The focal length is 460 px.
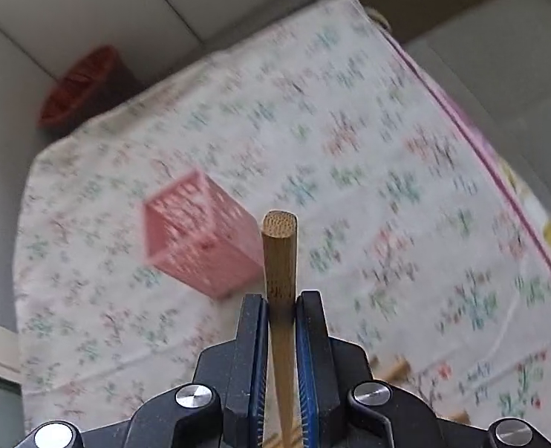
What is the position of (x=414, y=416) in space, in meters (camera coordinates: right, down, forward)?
(0.025, 0.035, 0.075)

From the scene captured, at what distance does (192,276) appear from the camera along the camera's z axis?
0.409 m

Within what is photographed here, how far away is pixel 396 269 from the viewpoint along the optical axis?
1.221 feet

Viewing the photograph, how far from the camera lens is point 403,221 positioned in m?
0.391

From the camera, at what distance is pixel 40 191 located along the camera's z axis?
68.9cm

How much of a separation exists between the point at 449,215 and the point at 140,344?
0.344 meters

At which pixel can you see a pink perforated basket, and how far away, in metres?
(200,244), 0.371 metres

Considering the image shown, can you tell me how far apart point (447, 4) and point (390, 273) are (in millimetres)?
831

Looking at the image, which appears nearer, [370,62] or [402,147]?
[402,147]

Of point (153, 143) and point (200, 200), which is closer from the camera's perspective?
point (200, 200)

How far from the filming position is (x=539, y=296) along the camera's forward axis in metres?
0.295

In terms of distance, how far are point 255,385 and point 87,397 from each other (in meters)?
0.478

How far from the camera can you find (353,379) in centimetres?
9.0

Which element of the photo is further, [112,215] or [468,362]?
[112,215]

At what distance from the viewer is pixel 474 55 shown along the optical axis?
2.691 feet

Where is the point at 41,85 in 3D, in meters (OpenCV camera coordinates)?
(-0.637, -0.364, 1.082)

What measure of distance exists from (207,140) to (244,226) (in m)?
0.189

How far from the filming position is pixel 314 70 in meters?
0.538
